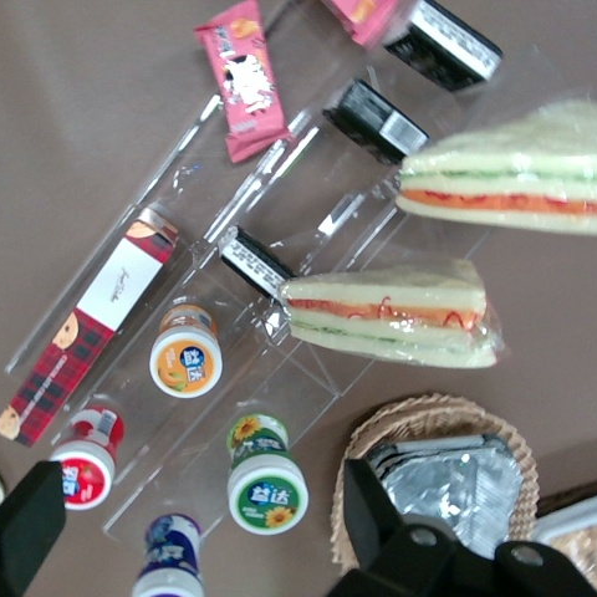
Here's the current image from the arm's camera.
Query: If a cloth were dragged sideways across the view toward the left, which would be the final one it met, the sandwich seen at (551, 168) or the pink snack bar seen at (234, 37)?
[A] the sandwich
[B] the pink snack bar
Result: [B] the pink snack bar
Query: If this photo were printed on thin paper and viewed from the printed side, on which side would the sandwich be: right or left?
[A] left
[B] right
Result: [B] right
